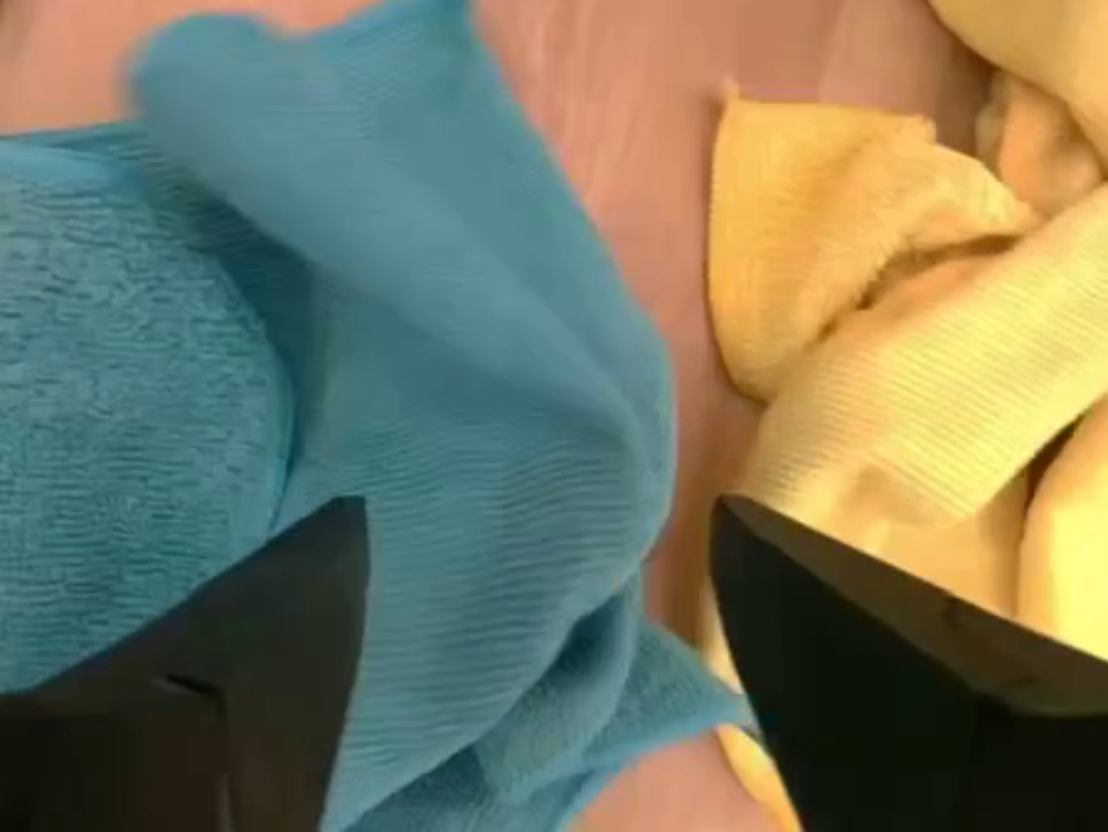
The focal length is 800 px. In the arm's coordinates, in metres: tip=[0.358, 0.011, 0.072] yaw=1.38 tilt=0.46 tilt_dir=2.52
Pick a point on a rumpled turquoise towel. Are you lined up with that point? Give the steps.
Rumpled turquoise towel: pixel (390, 414)
Spot straight below the gripper: (492, 508)
Offset right in the picture ≈ -0.017 m
Offset up in the picture ≈ 0.016 m
Picture right, in the arm's axes = (cos(yaw), sin(yaw)) = (cos(1.38), sin(1.38)) = (0.190, 0.982)
Picture up, in the arm's axes = (-sin(yaw), cos(yaw)) = (-0.982, 0.190)
Move = offset right * picture right + offset up * picture up = -0.017 * (0.190, 0.982) + 0.016 * (-0.982, 0.190) = (-0.019, -0.014) m
Goal = tip + move = (0.358, 0.011) + (-0.019, -0.014) = (0.339, -0.003) m
Distance to move = sqrt((-0.019)^2 + (-0.014)^2) = 0.024 m
Lined up (within 0.02 m)? 0.024 >= 0.02, so no
